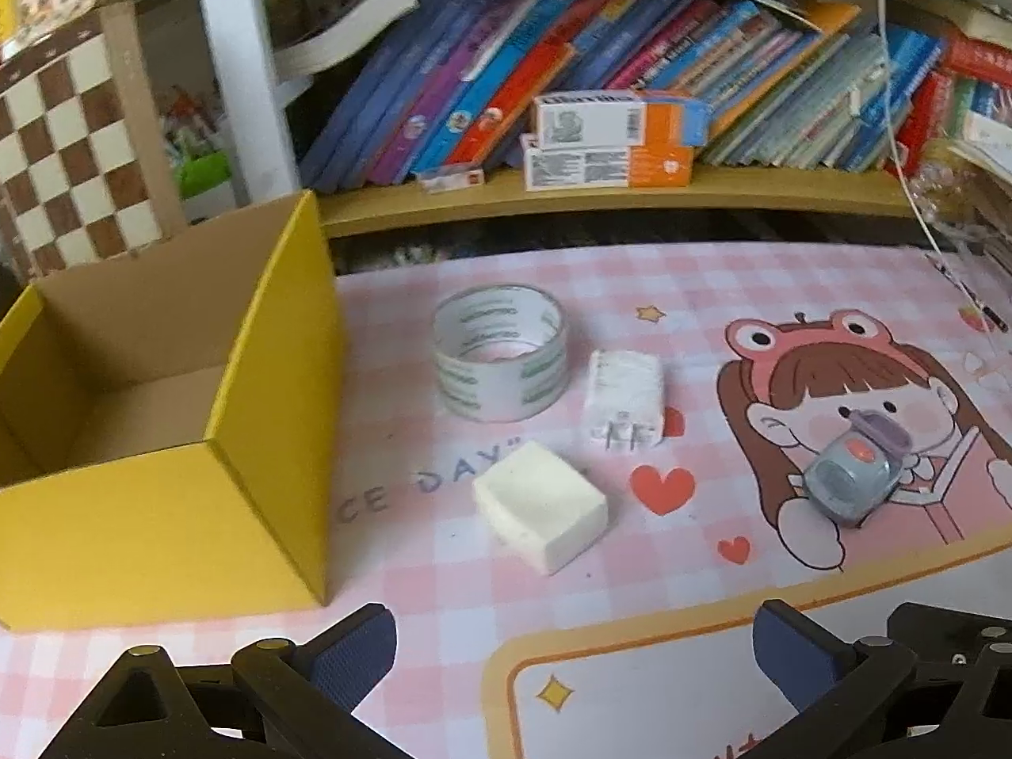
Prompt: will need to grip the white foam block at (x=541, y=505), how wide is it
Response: 5.8 centimetres.

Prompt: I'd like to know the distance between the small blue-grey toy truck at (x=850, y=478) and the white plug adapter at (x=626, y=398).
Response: 12.3 centimetres.

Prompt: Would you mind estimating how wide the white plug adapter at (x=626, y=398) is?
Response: 4.3 centimetres.

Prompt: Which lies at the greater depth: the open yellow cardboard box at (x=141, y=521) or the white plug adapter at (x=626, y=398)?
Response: The white plug adapter.

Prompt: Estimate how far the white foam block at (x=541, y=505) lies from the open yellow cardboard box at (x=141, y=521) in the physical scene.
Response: 17.3 centimetres.

